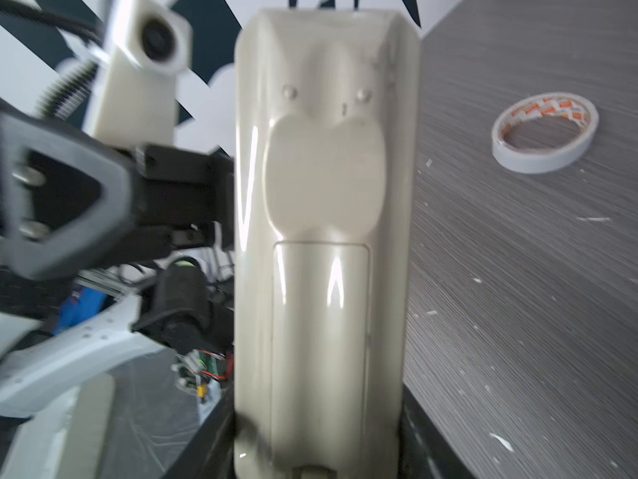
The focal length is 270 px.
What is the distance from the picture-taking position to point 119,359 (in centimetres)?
32.4

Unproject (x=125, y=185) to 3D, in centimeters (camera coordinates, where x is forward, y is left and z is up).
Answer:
(9.2, 6.7, 1.7)

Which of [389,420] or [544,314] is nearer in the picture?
[389,420]

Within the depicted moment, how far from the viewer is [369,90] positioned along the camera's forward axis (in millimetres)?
64

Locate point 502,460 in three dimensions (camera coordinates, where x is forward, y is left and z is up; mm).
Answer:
(218, -149, -167)

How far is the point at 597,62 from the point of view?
338mm

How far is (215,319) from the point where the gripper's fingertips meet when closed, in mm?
293

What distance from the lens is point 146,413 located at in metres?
0.429

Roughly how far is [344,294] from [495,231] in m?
0.305

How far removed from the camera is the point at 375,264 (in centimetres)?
6.7

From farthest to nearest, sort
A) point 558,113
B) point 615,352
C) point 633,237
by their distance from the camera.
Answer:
point 558,113
point 633,237
point 615,352

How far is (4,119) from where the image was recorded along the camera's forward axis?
0.350 feet

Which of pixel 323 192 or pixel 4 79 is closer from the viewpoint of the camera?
pixel 323 192

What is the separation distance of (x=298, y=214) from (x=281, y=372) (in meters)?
0.038

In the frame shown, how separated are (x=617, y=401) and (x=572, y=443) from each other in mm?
44

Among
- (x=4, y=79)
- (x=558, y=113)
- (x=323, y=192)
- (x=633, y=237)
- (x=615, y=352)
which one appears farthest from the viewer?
(x=4, y=79)

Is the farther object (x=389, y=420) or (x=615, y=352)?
(x=615, y=352)

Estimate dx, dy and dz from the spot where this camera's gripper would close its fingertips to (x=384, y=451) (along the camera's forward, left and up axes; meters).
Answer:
(-0.021, -0.020, -0.002)

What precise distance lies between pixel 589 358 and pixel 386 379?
25.9cm

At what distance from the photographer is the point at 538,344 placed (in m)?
0.242

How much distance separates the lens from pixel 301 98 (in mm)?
64

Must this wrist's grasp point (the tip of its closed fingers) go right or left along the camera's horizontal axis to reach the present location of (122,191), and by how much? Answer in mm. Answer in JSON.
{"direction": "left", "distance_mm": 66}

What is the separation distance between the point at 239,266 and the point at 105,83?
5.68 inches

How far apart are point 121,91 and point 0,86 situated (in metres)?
0.473

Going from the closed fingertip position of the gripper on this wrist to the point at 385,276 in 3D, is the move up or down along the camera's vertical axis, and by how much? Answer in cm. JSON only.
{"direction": "up", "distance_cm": 4.3}

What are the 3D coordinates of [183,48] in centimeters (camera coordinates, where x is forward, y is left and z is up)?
(16.6, 8.4, 11.1)

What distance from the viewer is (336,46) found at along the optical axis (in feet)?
0.210
